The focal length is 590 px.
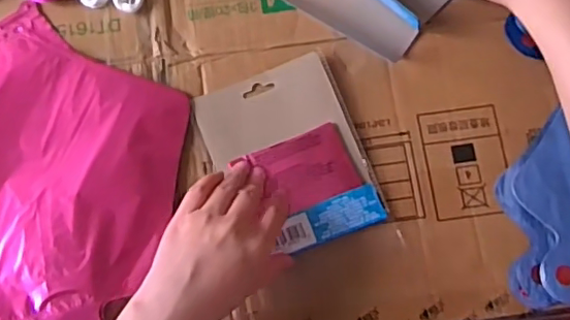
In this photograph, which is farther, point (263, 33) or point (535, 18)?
point (263, 33)

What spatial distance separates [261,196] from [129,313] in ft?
0.467

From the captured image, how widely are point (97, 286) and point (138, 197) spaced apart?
75 mm

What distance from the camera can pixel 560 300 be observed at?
474 millimetres

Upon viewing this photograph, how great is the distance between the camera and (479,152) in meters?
0.506

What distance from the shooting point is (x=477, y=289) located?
48.1 centimetres

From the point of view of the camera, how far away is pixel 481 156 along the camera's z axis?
506 mm

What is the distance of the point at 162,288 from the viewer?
388mm

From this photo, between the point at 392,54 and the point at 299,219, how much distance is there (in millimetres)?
167

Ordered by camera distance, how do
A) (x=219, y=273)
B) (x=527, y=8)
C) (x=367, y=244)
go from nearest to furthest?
(x=219, y=273)
(x=527, y=8)
(x=367, y=244)

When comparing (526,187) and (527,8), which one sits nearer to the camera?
(527,8)

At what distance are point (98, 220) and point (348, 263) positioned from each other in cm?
20.1

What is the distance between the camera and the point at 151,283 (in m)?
0.393

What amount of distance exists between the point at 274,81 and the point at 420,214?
165 millimetres

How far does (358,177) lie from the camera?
19.07 inches

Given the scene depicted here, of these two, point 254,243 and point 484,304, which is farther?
point 484,304

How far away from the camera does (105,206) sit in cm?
45.8

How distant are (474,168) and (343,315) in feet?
0.539

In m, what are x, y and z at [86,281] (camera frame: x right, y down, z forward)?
(-0.153, 0.093, 0.442)

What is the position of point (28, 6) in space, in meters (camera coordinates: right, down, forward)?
(-0.226, -0.135, 0.512)

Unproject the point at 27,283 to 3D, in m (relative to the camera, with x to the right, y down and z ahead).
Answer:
(-0.199, 0.095, 0.442)

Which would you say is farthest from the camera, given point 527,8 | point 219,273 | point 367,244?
point 367,244

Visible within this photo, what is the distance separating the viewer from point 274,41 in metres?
0.515
